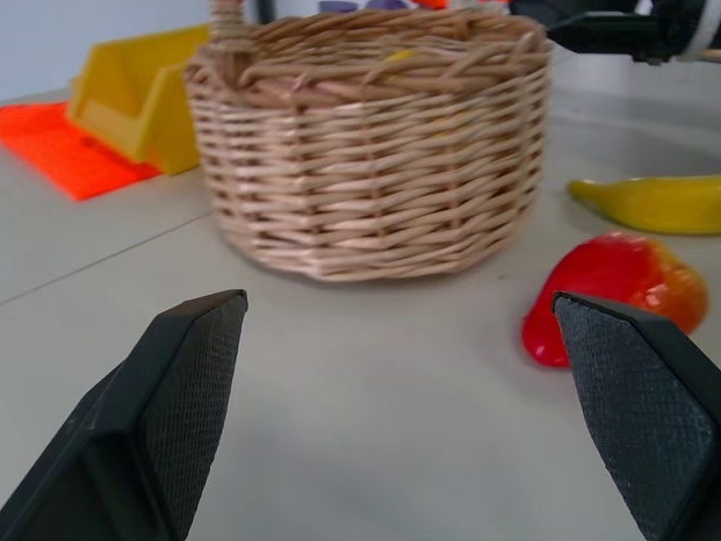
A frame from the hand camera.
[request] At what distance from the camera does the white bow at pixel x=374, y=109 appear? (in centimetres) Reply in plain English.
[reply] I can't tell, because I don't see any white bow.
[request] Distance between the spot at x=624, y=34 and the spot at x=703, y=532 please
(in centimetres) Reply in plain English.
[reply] ~40.6 centimetres
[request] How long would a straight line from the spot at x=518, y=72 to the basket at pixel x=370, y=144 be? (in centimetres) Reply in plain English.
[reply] Approximately 7.0 centimetres.
